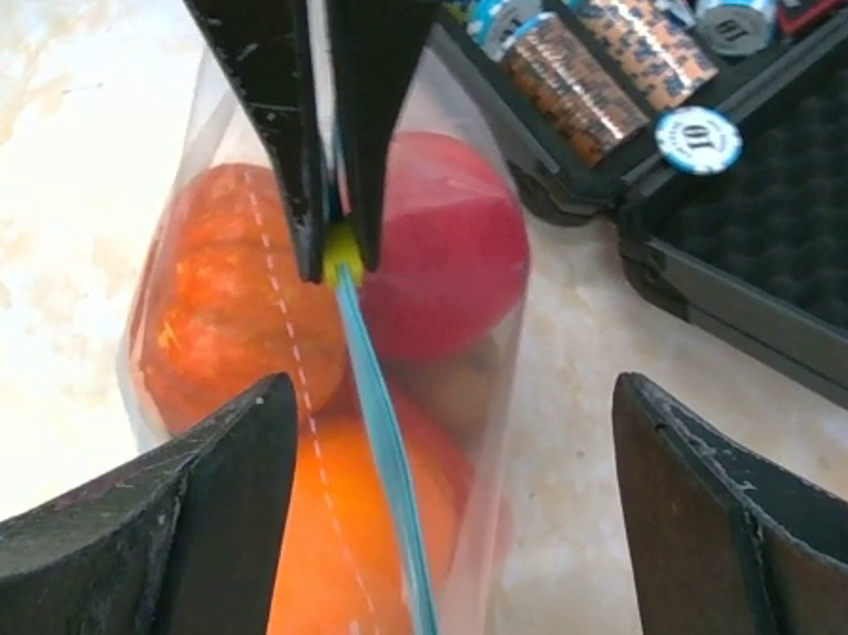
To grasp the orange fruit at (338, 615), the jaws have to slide left.
